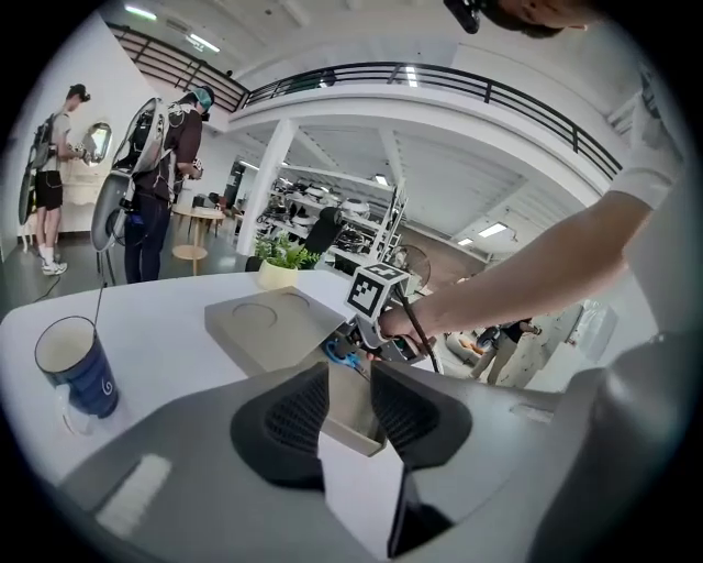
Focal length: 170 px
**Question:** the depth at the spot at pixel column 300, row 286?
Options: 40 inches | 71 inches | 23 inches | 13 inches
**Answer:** 23 inches

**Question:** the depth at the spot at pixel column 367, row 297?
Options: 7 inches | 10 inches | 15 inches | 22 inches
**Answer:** 10 inches

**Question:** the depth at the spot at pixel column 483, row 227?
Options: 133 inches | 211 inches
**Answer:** 133 inches

